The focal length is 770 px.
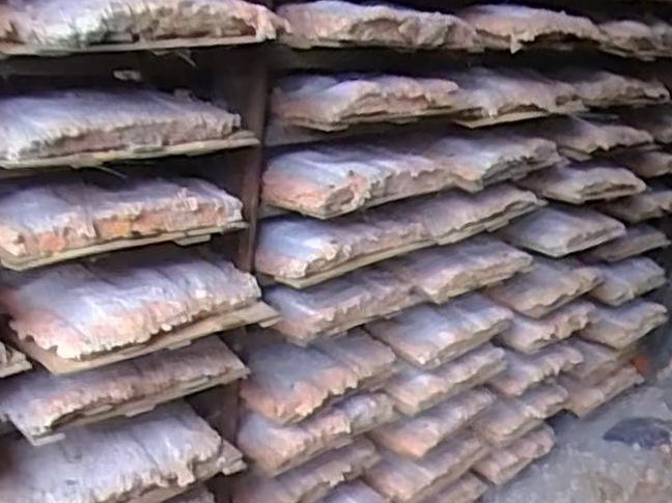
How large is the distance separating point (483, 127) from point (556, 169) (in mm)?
202

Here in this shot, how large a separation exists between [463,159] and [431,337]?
23.7cm

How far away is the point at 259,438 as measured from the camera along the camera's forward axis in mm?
867

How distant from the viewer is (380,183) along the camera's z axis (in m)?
0.785

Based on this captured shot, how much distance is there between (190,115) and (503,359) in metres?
0.682

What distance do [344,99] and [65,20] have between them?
0.955 feet

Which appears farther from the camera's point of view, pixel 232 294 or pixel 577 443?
pixel 577 443

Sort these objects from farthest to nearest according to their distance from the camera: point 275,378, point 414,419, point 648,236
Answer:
1. point 648,236
2. point 414,419
3. point 275,378

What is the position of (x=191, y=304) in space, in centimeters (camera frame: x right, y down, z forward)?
(-12.5, 4.6, 65.9)

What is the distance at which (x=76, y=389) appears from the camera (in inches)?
25.15

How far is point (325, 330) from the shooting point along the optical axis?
0.814m

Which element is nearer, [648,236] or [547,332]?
[547,332]

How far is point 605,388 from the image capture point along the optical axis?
59.25 inches

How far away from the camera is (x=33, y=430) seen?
0.614m

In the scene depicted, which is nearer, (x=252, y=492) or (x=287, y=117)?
(x=287, y=117)

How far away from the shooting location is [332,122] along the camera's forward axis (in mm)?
715

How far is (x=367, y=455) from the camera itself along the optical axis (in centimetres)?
100.6

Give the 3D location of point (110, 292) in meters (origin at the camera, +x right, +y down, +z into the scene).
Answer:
(-0.189, 0.035, 0.637)

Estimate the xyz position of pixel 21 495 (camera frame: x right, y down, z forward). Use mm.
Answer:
(-278, 216, 667)

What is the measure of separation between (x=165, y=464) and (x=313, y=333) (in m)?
0.199

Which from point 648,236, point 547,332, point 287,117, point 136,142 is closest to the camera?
point 136,142

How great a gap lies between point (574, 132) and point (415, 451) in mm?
472

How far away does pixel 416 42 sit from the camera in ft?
2.411
